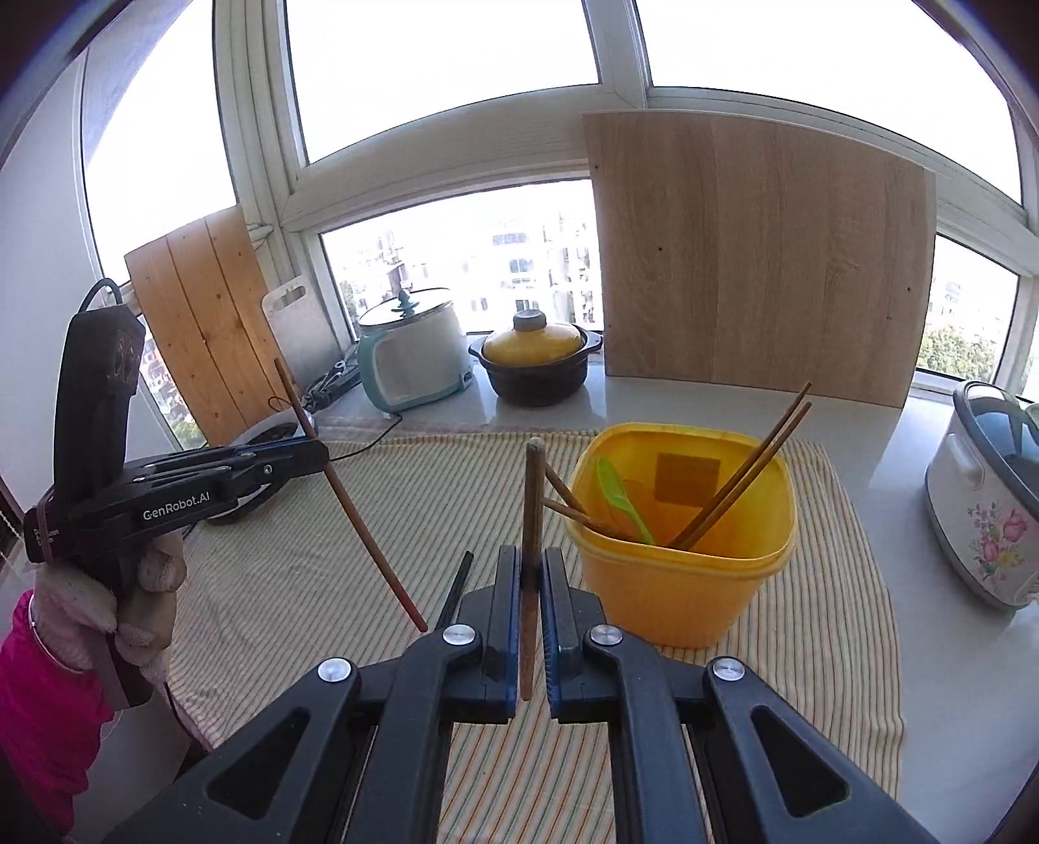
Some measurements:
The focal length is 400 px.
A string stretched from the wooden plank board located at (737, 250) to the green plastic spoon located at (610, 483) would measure 41.1 cm.
